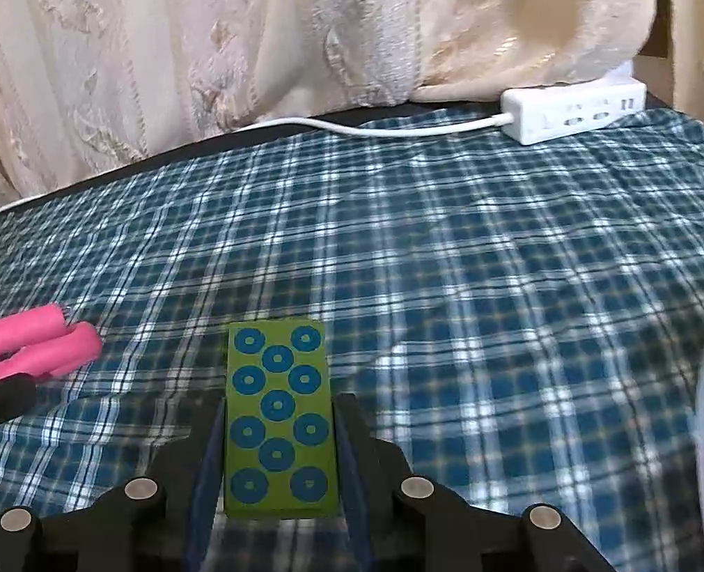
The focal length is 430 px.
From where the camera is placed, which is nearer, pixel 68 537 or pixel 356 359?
pixel 68 537

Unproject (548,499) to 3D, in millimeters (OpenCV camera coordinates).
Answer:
(81, 82, 143)

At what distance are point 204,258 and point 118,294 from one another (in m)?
0.070

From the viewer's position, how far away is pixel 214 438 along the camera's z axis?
92mm

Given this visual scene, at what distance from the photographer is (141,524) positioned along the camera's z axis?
60 mm

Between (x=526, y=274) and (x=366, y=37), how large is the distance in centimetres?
24.9

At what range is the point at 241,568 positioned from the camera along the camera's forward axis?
0.138 metres

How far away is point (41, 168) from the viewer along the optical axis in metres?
0.462

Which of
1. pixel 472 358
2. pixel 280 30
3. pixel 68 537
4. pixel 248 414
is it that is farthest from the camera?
pixel 280 30

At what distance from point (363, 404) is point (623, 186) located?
264 mm

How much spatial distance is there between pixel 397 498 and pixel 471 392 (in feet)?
0.397

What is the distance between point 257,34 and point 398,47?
141mm

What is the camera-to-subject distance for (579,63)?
293mm

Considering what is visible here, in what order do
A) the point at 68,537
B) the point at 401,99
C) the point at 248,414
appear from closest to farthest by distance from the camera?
the point at 68,537 → the point at 248,414 → the point at 401,99

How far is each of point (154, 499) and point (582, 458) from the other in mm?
162

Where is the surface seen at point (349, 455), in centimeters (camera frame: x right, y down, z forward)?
(0.0, 3.8, 9.1)

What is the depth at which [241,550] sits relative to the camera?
0.144 meters

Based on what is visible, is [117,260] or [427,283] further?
[117,260]

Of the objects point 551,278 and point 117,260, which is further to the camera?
point 117,260

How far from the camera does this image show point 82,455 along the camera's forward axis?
0.181 metres

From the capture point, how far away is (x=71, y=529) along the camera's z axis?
0.056 metres

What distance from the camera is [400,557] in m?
0.062

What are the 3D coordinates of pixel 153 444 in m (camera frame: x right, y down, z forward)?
(-0.096, 0.079, 0.185)
